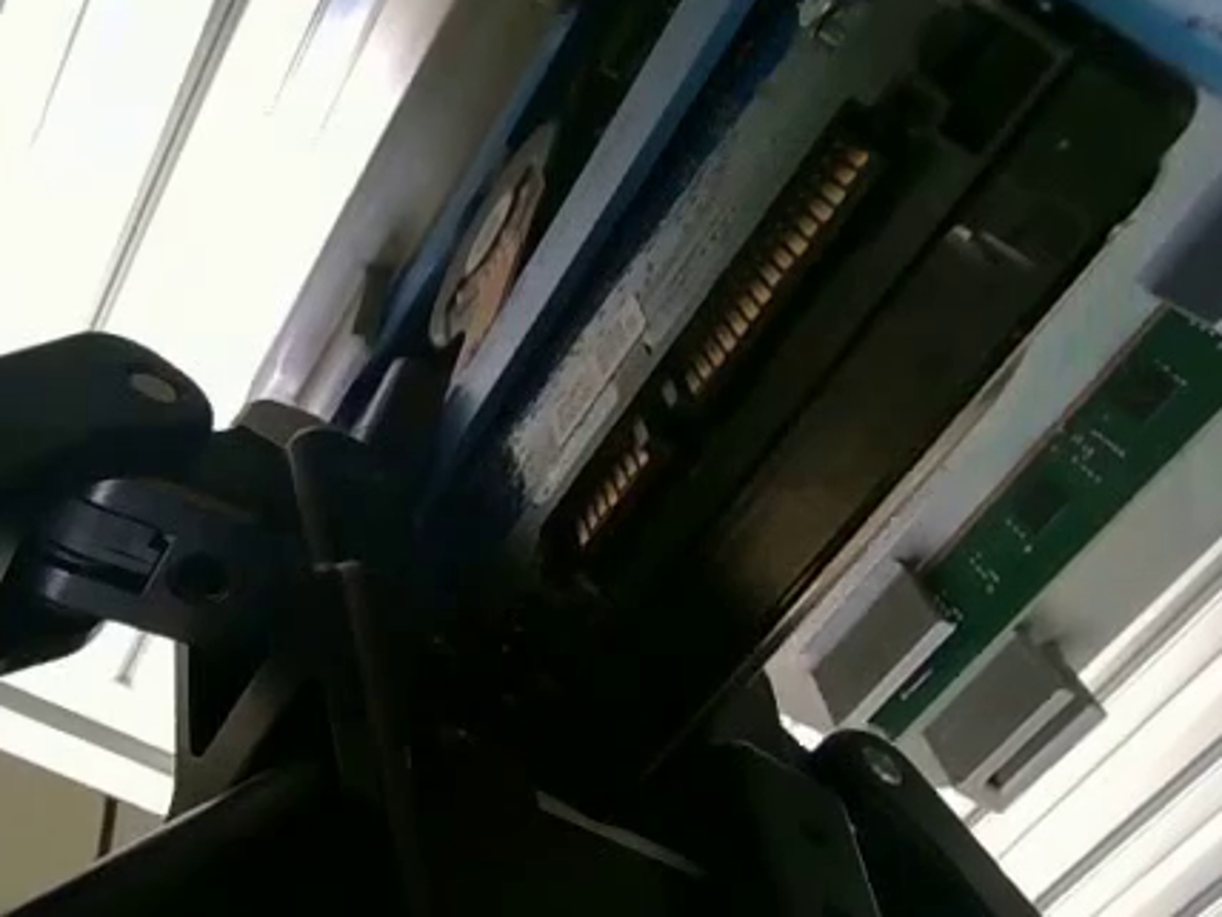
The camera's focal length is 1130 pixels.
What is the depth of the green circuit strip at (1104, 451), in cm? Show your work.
True size ~ 2.1 cm
Edge pixels: (1071, 419), (1141, 487)
Apparent size = sqrt((1141 - 1071)**2 + (487 - 419)**2) = 98 px
Depth = focal length * true size / apparent size = 1130 * 2.1 / 98 = 24.2 cm
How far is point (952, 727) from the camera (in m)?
0.274
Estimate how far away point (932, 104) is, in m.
0.080
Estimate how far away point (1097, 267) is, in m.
0.225
